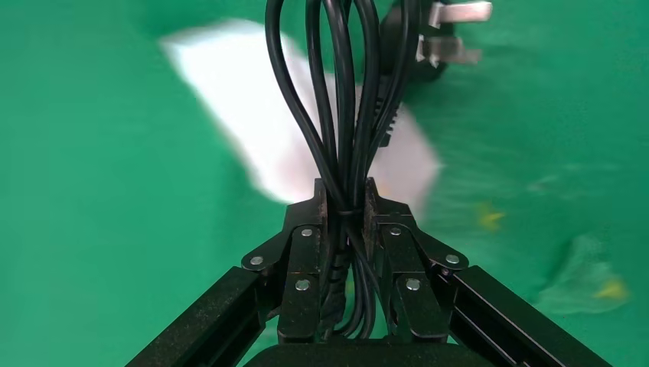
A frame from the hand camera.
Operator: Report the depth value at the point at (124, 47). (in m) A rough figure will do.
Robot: Approx. 0.21 m
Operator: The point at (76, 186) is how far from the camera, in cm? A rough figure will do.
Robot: Approx. 25 cm
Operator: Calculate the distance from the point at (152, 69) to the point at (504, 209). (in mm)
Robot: Approx. 225 mm
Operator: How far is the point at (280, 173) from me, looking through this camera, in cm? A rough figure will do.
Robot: Approx. 21 cm
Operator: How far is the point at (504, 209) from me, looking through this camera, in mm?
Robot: Approx. 180 mm
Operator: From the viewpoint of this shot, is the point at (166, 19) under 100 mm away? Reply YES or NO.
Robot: NO
